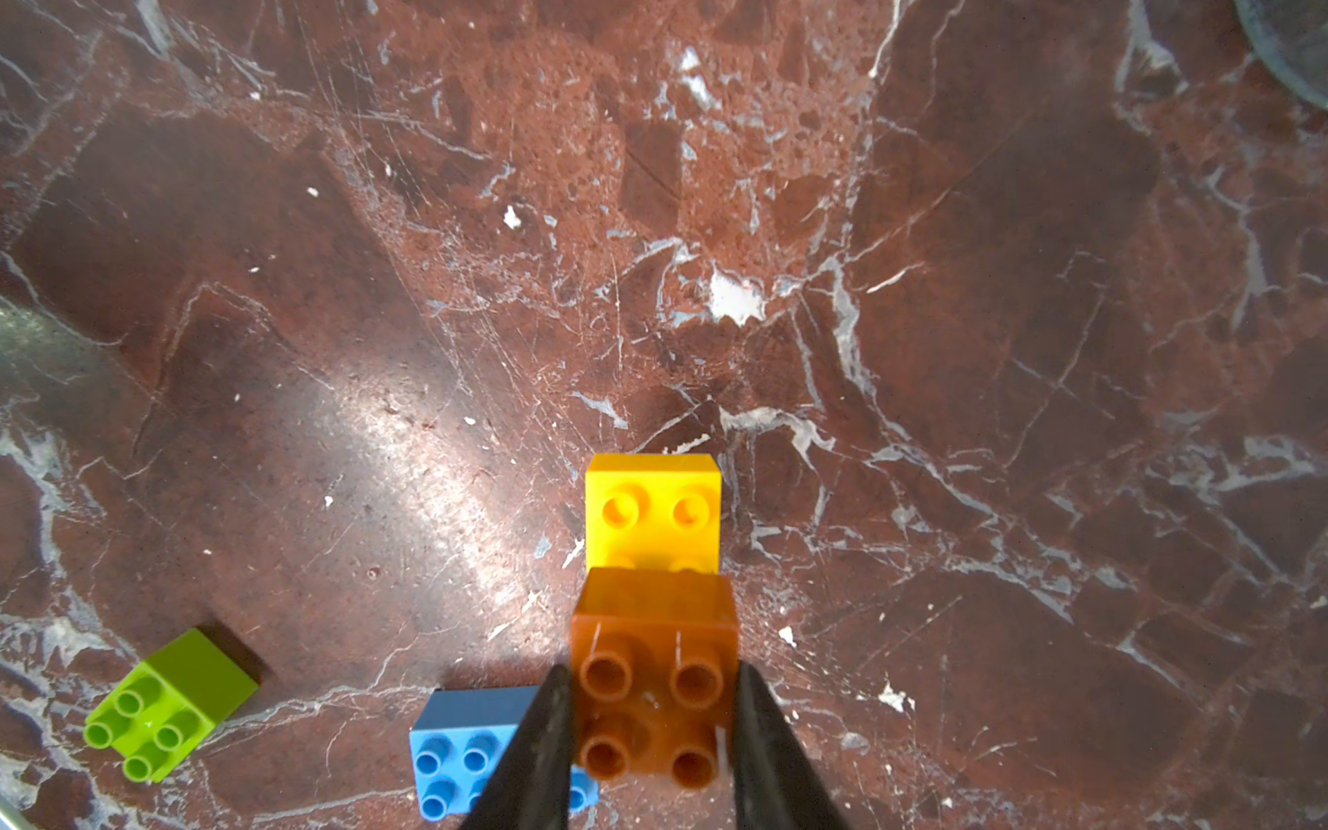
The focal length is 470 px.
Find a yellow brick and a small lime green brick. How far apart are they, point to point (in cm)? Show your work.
Yellow brick: at (652, 496), depth ~ 10.9 cm
Small lime green brick: at (187, 687), depth ~ 16.0 cm
Gap across the image ~ 17.4 cm
Depth gap = 16.0 - 10.9 = 5.1 cm
Total distance = sqrt(gap across the image**2 + depth gap**2) = sqrt(17.4**2 + 5.1**2) = 18.1 cm
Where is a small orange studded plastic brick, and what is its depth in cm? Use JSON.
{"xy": [652, 620], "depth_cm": 8.8}
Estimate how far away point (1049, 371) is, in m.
0.165
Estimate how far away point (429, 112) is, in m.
0.149
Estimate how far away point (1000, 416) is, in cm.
16.7
